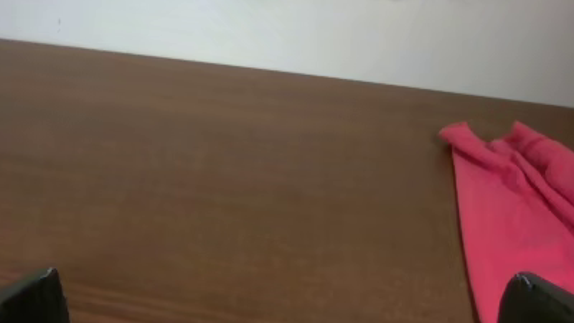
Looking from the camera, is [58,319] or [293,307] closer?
[58,319]

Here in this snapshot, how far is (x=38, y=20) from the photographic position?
1.973 feet

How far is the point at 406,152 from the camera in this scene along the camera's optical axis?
1.567 ft

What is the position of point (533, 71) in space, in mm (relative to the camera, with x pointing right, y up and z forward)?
(316, 116, 591)

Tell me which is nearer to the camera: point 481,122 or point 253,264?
point 253,264

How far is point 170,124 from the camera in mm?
481

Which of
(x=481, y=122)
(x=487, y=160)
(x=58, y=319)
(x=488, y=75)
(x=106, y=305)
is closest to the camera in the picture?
(x=58, y=319)

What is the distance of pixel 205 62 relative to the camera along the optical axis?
61.8cm

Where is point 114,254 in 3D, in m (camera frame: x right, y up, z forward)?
(-0.121, -0.065, 0.330)

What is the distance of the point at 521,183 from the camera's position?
41.5cm

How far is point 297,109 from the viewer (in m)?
0.530

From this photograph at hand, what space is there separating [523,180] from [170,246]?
1.007ft

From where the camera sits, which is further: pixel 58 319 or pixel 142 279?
pixel 142 279

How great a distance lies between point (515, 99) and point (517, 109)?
0.104 feet

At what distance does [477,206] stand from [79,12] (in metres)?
0.528

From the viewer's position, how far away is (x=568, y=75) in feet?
1.935

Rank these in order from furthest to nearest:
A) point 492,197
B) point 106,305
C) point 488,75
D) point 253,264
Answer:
1. point 488,75
2. point 492,197
3. point 253,264
4. point 106,305

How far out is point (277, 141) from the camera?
0.473 meters

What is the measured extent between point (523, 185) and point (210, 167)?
0.915 feet

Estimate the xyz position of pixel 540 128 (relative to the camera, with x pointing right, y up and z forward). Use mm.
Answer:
(299, 39, 548)

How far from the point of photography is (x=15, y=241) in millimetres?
331

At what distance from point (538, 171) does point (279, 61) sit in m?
0.335
